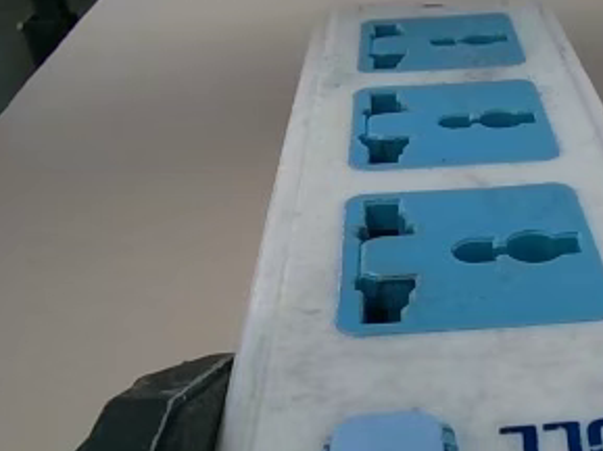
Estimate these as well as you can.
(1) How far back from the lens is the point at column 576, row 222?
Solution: It's about 10.3 centimeters away.
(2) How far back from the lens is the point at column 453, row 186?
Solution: It's about 11.5 centimeters away.
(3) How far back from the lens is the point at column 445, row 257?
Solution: It's about 9.9 centimeters away.
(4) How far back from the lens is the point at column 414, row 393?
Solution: It's about 7.8 centimeters away.
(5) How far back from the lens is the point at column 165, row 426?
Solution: It's about 7.3 centimeters away.
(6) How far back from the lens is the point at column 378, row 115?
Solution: It's about 13.9 centimeters away.
